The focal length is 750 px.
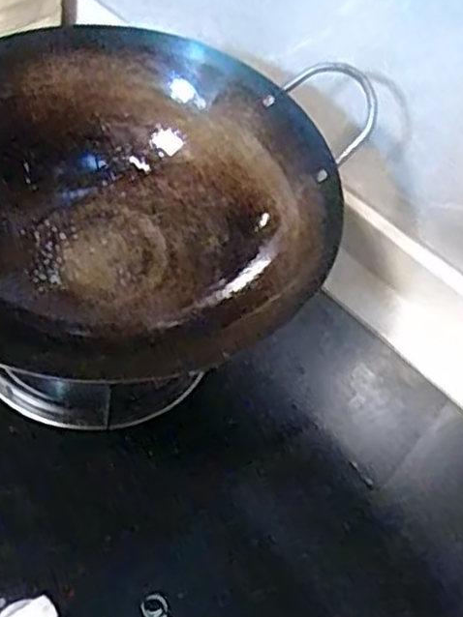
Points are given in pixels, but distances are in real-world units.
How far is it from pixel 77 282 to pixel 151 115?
0.536 feet

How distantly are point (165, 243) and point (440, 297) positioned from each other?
0.25 m

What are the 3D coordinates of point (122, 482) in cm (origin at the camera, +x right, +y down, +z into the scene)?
(-7.8, 12.3, 53.1)

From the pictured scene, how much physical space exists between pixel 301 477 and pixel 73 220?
26.7 centimetres

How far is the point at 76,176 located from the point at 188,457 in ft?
0.81

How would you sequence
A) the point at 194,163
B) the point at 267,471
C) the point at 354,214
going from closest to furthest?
1. the point at 267,471
2. the point at 194,163
3. the point at 354,214

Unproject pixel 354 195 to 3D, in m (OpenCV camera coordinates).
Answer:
(0.113, -0.107, 0.713)

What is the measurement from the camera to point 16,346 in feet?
1.60

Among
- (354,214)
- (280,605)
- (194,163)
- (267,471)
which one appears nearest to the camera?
(280,605)

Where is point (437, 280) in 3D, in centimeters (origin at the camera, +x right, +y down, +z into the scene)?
(17.8, -2.5, 67.9)

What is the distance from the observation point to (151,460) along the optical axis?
1.778ft

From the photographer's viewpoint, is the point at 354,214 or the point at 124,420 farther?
the point at 354,214

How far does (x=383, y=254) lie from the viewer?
69.3 centimetres

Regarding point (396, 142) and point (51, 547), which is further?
point (396, 142)

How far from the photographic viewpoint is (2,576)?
497 millimetres

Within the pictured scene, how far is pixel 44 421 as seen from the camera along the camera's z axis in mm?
550

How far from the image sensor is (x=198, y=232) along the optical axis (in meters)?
0.60

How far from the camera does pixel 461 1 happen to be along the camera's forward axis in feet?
1.82

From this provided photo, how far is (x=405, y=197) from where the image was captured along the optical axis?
2.250 ft

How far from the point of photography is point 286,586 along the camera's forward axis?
19.93 inches

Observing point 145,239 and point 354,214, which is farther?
point 354,214

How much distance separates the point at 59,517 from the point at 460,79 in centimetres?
44.3
